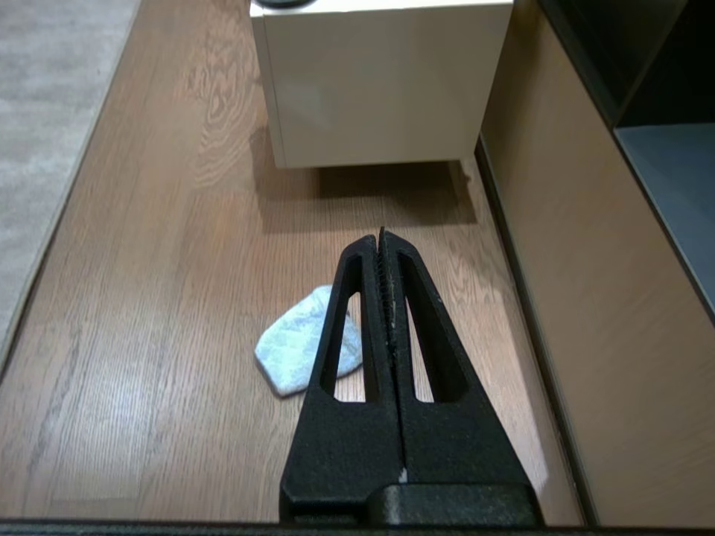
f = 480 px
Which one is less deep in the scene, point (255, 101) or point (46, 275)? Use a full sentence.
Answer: Of point (255, 101) and point (46, 275), the lower depth value goes to point (46, 275).
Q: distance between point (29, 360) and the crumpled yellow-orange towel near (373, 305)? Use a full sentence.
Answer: No crumpled yellow-orange towel in view, so I can't say.
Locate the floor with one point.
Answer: (159, 297)
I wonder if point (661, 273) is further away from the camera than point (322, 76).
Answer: no
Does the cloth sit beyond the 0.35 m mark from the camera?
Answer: yes
